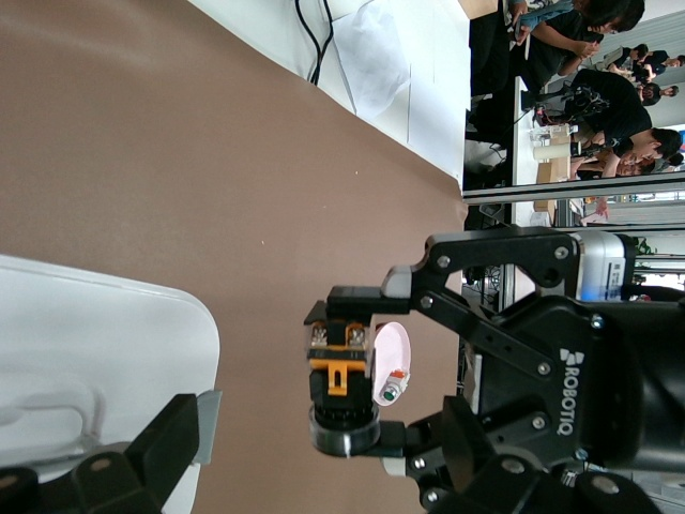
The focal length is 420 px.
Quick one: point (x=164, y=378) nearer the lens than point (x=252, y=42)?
Yes.
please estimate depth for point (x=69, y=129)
The camera is 42 centimeters from point (x=69, y=129).
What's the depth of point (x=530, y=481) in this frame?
It's roughly 10 centimeters from the lens.
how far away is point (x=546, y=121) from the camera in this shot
It's roughly 208 centimeters from the lens.
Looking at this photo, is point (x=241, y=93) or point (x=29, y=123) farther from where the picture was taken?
Point (x=241, y=93), by depth.
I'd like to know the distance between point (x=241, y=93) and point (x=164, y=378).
Estimated: 42 centimeters.
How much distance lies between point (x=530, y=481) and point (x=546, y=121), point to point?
Approximately 233 centimeters.
